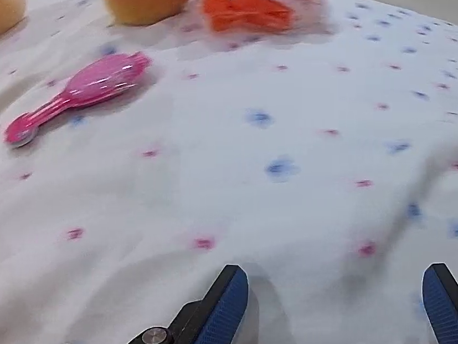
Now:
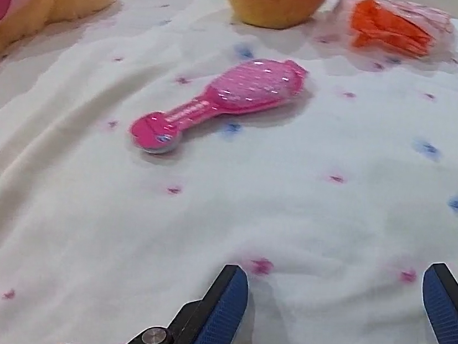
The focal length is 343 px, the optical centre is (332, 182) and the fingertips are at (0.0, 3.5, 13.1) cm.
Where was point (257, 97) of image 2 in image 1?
[96, 89]
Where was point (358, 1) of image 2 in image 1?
out of view
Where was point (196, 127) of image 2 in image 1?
[50, 122]
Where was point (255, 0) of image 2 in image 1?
[122, 1]
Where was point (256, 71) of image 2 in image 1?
[102, 66]
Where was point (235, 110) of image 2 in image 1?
[79, 102]
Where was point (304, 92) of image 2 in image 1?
[146, 79]
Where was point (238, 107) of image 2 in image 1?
[82, 100]
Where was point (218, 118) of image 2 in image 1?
[68, 112]
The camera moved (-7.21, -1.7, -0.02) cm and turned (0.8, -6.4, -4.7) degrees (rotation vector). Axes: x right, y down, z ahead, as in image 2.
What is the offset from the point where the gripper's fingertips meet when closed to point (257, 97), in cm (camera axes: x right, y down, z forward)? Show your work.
Match in image 1: (96, 89)
Lens distortion: too large to triangulate
Estimated depth ≈ 17.2 cm
Right of the camera ≈ -3.9 cm
Down from the camera ≈ -4.4 cm
Offset = (right, down, depth) - fingertips = (-3.9, -4.4, 17.2) - (0.0, 3.5, 13.1) = (-3.9, -7.9, 4.1) cm
Would the fingertips close on that exact spot? no
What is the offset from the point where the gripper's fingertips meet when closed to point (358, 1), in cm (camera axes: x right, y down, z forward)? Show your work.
Match in image 1: out of view, so can't triangulate
Estimated depth ≈ 22.5 cm
Right of the camera ≈ 1.9 cm
Down from the camera ≈ -13.2 cm
Offset = (right, down, depth) - fingertips = (1.9, -13.2, 22.5) - (0.0, 3.5, 13.1) = (1.9, -16.7, 9.4) cm
Would the fingertips close on that exact spot? no
